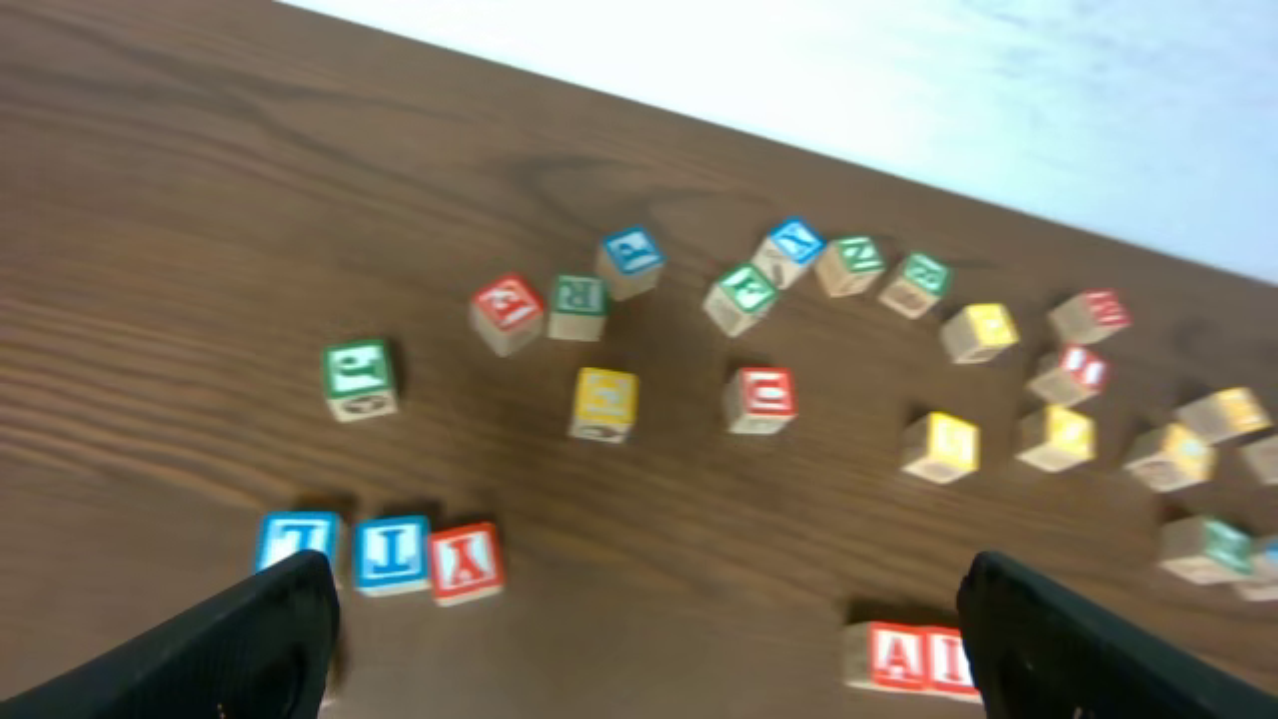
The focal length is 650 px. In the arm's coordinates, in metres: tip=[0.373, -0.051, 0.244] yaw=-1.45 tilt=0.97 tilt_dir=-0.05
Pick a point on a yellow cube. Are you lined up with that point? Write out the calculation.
Yellow cube: at (606, 400)
Going straight down, the gripper lands at: (516, 670)
Gap right in the image ≈ 0.033 m
Gap up in the image ≈ 0.131 m
Image right, in the arm's axes = (cos(yaw), sin(yaw)) = (cos(-1.45), sin(-1.45)) = (0.121, -0.993)
Image up, in the arm's axes = (-sin(yaw), cos(yaw)) = (0.993, 0.121)
Move = gap right × image right + gap up × image up = 0.033 × (0.121, -0.993) + 0.131 × (0.993, 0.121) = (0.134, -0.017) m
Target = tip + move = (0.373, -0.051) + (0.134, -0.017) = (0.507, -0.068) m
Distance to move = √(0.134² + (-0.017)²) = 0.135 m
Lined up (within 0.02 m)? 0.135 ≥ 0.02, so no
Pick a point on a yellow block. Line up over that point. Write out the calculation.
Yellow block: at (951, 432)
Going straight down, the gripper lands at: (516, 670)
Gap right in the image ≈ 0.243 m
Gap up in the image ≈ 0.132 m
Image right, in the arm's axes = (cos(yaw), sin(yaw)) = (cos(-1.45), sin(-1.45)) = (0.121, -0.993)
Image up, in the arm's axes = (-sin(yaw), cos(yaw)) = (0.993, 0.121)
Move = gap right × image right + gap up × image up = 0.243 × (0.121, -0.993) + 0.132 × (0.993, 0.121) = (0.160, -0.225) m
Target = tip + move = (0.373, -0.051) + (0.160, -0.225) = (0.533, -0.276) m
Distance to move = √(0.160² + (-0.225)²) = 0.276 m
Lined up to begin with (within 0.02 m)? 0.276 ≥ 0.02, so no
